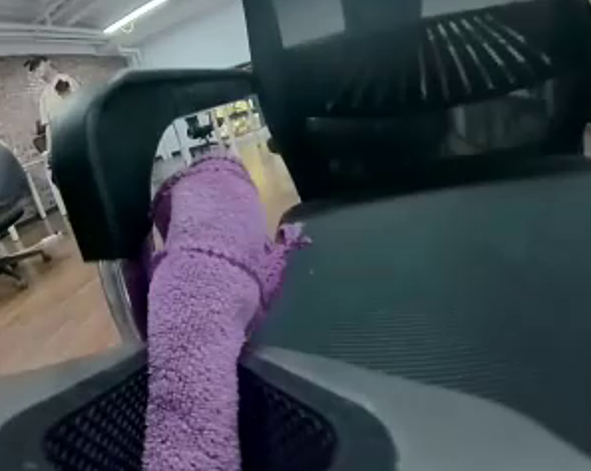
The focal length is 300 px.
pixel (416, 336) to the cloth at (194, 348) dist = 18.4 cm
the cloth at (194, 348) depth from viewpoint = 7.5 cm
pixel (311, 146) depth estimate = 40.3 cm
